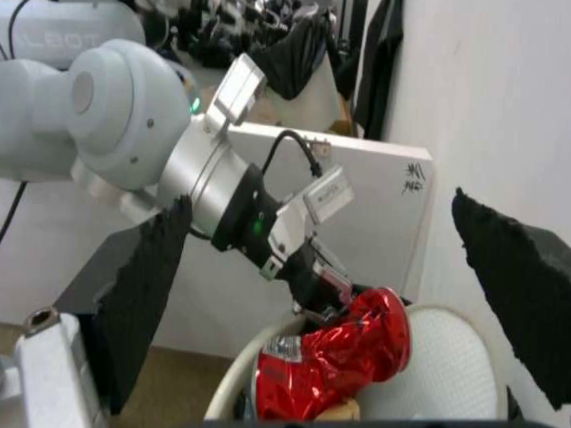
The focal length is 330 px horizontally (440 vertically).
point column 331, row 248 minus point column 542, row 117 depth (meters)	0.298
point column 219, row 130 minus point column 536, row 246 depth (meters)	0.231
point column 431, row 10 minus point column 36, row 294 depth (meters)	-0.115
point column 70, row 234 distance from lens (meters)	0.587
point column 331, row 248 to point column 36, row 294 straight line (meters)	0.590
